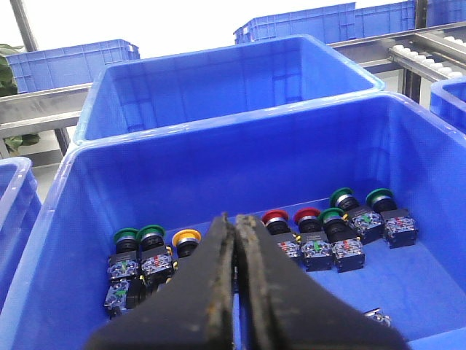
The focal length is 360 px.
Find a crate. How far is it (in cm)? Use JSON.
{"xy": [39, 71], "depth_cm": 122.6}
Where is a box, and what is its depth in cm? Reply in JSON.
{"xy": [175, 176], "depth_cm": 46.2}
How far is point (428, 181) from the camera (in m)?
0.421
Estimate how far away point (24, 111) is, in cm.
97.3
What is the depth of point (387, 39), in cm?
104.2
